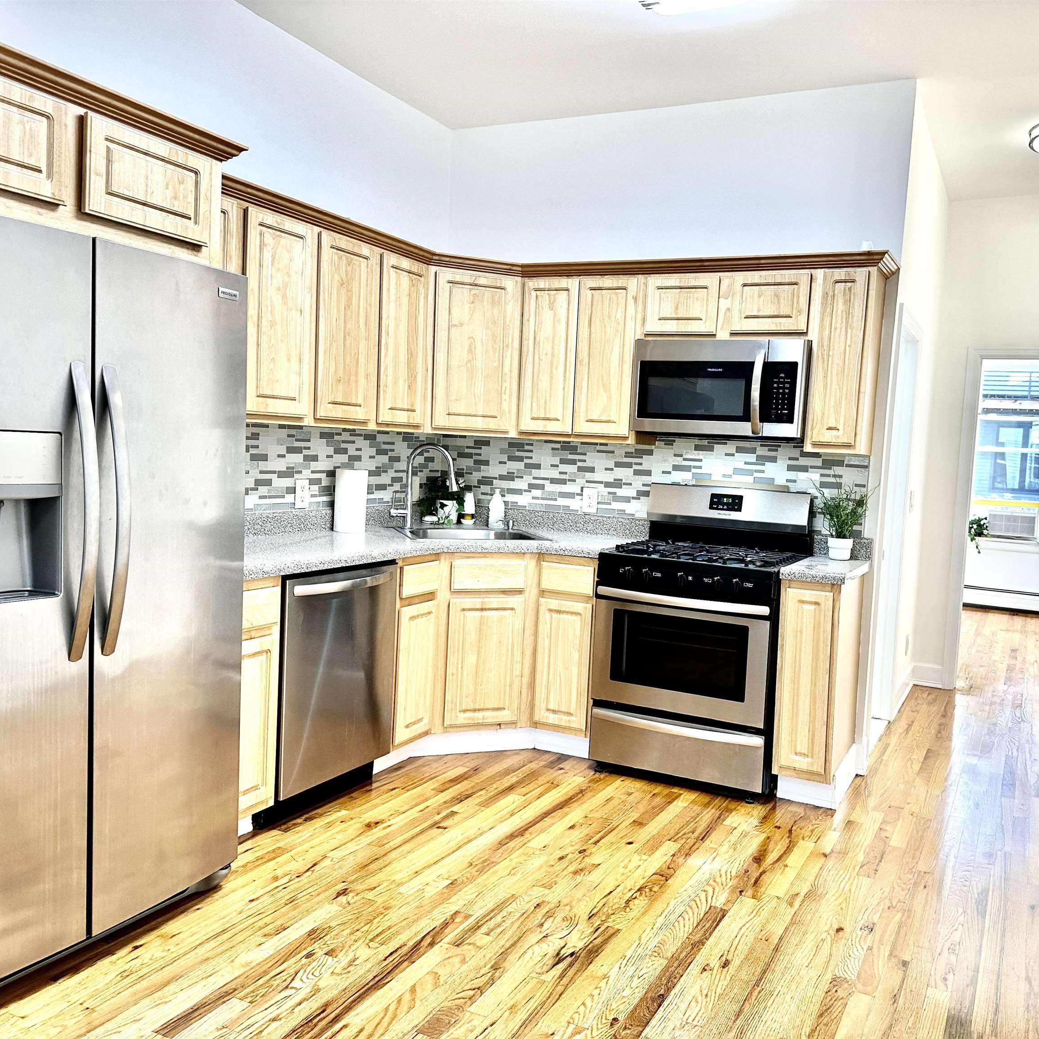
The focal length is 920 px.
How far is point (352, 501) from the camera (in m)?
3.94
